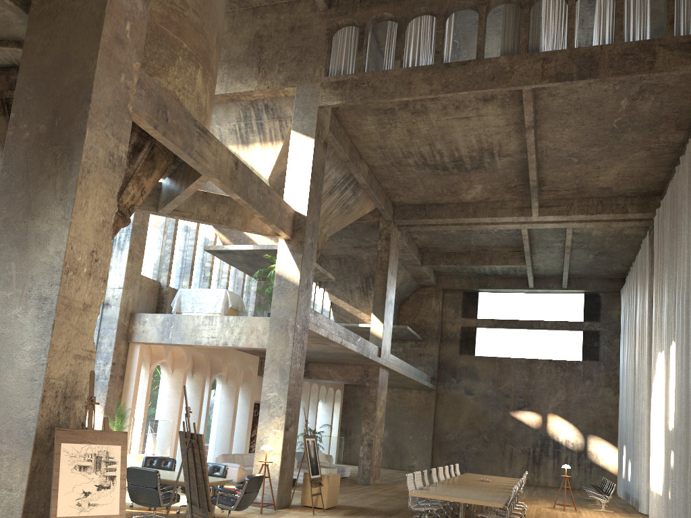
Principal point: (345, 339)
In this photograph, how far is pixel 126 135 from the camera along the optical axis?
260 inches

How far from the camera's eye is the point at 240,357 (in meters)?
19.0

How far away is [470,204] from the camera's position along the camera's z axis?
63.4 feet

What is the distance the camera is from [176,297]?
14895mm

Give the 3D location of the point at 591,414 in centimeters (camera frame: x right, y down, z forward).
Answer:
(1071, 328, 2583)

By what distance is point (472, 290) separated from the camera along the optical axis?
93.1ft

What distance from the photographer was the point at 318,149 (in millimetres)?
13321

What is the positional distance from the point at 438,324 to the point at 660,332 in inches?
526

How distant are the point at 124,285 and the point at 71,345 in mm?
8717

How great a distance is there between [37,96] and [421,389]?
919 inches

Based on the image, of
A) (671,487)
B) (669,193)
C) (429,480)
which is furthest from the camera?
(429,480)

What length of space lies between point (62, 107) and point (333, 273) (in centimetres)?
1979

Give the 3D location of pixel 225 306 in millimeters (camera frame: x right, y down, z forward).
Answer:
(-2929, -793, 14418)

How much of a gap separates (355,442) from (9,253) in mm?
23679

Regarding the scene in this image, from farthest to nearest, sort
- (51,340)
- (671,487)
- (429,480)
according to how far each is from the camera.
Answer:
(429,480)
(671,487)
(51,340)

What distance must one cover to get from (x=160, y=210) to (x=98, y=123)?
5.74 meters

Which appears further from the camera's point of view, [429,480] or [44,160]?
[429,480]

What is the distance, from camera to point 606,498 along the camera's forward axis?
17.8m

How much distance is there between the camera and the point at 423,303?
28.8 m

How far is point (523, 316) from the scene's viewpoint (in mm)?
55011

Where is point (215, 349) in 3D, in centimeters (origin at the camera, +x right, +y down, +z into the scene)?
(-384, 31, 1753)

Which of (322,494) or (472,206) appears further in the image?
(472,206)

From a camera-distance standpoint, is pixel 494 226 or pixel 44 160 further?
pixel 494 226
